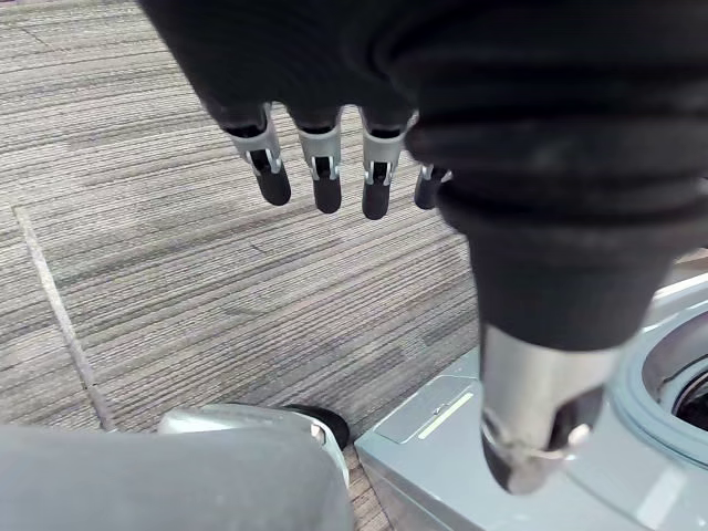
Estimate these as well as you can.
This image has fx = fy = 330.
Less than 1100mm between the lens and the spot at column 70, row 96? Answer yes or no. yes
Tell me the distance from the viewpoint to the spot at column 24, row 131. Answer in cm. 43.9cm
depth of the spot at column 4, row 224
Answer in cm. 40.9cm
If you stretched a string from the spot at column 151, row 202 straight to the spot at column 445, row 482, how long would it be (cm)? 50.2cm
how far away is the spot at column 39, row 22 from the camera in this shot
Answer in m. 0.473m
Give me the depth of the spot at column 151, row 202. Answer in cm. 47.3cm
